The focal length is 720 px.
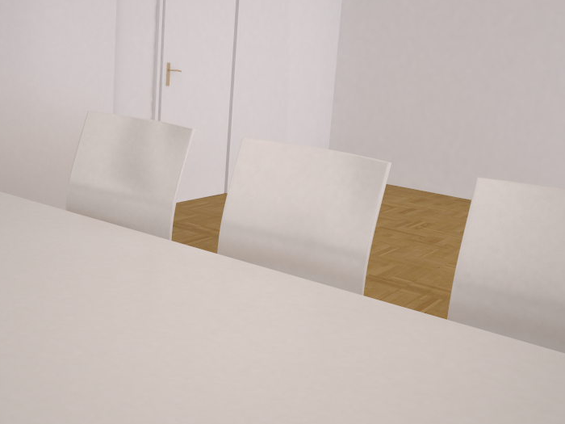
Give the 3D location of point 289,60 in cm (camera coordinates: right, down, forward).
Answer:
(6, -132, 616)

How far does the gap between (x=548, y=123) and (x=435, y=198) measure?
1.12 meters

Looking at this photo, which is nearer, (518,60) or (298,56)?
(518,60)

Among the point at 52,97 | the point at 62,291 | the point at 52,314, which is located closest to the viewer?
the point at 52,314

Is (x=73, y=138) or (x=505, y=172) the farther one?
(x=505, y=172)

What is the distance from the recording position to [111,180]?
234 cm

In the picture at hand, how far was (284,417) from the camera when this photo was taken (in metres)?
0.94

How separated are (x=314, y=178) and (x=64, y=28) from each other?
8.59ft

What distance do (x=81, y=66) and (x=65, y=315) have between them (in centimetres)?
321

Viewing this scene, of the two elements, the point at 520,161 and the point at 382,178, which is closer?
the point at 382,178

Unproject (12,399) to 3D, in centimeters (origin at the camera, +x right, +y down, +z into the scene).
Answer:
(-35, 24, 94)

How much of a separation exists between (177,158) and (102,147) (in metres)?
0.34

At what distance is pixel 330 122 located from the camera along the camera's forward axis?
22.7 ft

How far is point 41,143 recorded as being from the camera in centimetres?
404

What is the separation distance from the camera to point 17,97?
385cm

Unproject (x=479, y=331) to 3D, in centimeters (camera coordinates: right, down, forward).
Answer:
(35, 21, 128)

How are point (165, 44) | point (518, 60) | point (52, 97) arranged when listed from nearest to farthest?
point (52, 97), point (165, 44), point (518, 60)

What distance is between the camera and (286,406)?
969 millimetres

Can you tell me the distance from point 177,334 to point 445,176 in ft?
17.9

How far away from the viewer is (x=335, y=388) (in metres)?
1.03

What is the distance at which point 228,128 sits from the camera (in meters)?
5.64

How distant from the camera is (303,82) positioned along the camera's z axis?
6415 millimetres

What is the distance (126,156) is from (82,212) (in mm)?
250
